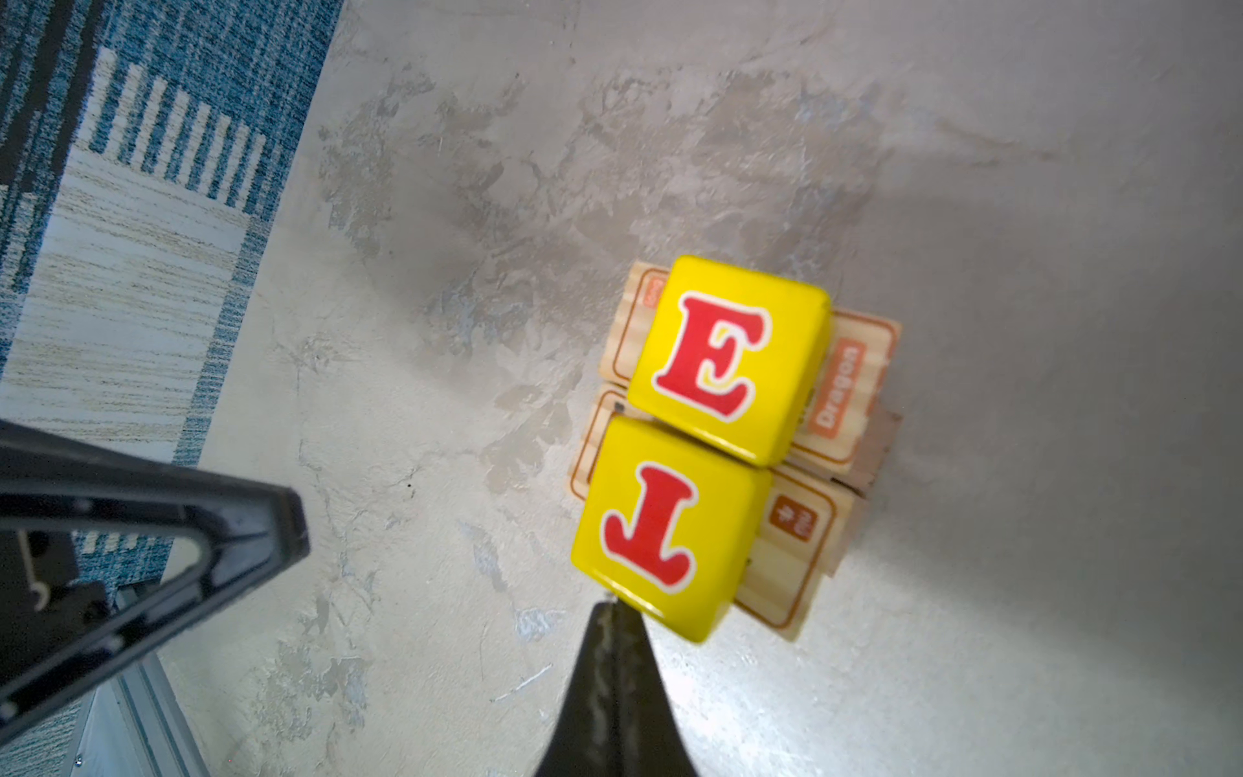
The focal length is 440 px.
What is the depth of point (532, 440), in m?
0.209
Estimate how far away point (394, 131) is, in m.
0.296
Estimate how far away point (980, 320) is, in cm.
13.4
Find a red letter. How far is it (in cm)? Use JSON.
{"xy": [636, 540], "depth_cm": 8.0}
